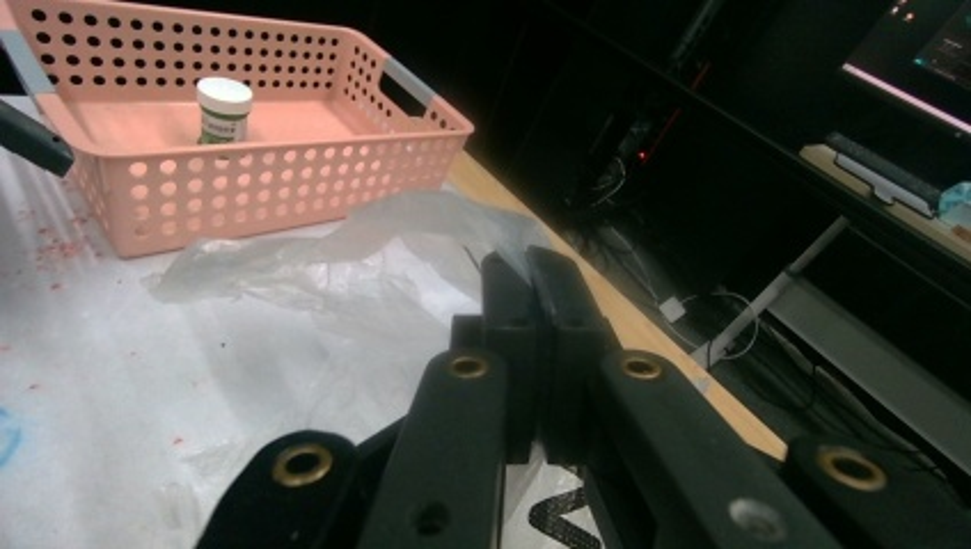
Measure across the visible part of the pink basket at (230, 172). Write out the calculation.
Physical size ≈ 28.8 cm
Edge pixels: (53, 129), (472, 129)
Size in the image = 472 - 53 = 419 px
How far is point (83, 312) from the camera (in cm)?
27.7
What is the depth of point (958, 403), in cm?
127.5
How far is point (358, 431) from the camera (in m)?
0.28
